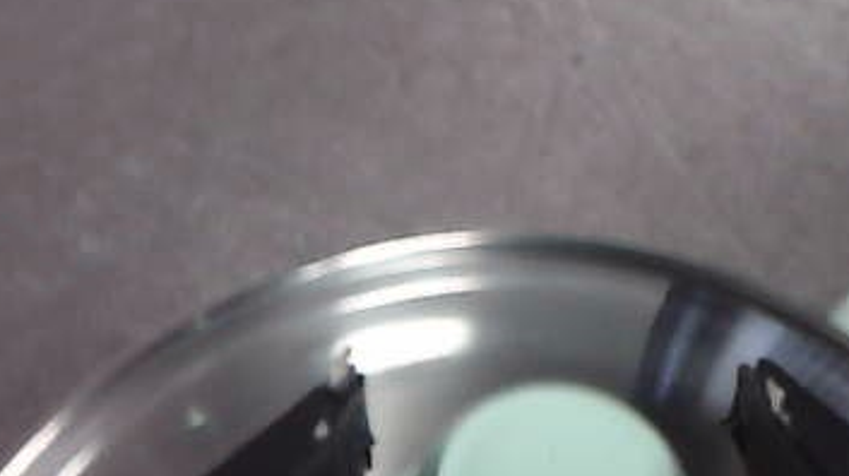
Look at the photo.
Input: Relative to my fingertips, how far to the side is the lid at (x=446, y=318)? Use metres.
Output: 0.021 metres to the left.
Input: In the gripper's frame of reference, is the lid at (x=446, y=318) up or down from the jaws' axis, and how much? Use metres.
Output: 0.027 metres down.
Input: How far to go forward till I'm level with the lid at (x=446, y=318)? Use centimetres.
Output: 6.6 centimetres.
